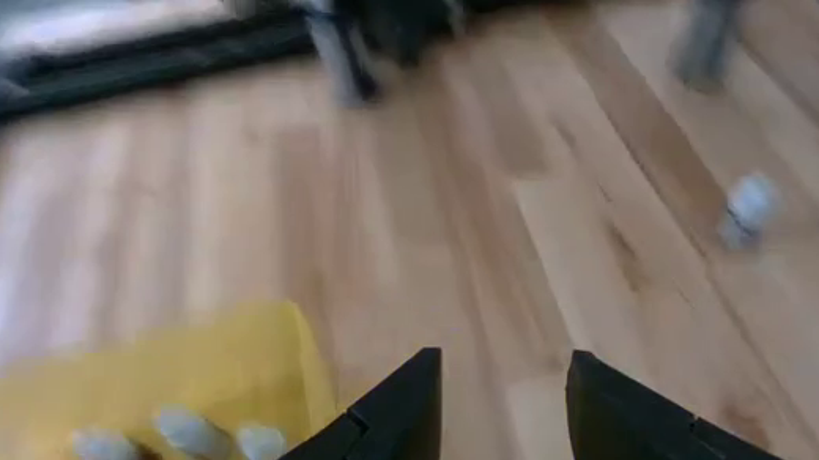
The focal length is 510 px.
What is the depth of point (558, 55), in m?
0.42
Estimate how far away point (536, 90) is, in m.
0.40
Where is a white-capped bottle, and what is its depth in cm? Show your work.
Position in the image: (191, 434)
Opposite edges: (158, 416), (227, 453)
Size in the image = sqrt((227 - 158)**2 + (453 - 416)**2) = 78 px
Actual size ~ 3.9 cm
Depth = focal length * actual size / size in the image = 510 * 3.9 / 78 = 25.5 cm
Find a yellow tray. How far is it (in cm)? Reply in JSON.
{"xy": [233, 367], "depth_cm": 29.2}
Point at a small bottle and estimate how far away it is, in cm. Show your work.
Position in the image: (752, 205)
Opposite edges: (727, 244), (766, 180)
Size in the image = sqrt((766 - 727)**2 + (244 - 180)**2) = 75 px
Actual size ~ 4.3 cm
Depth = focal length * actual size / size in the image = 510 * 4.3 / 75 = 29.2 cm
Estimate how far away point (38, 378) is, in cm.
26.1
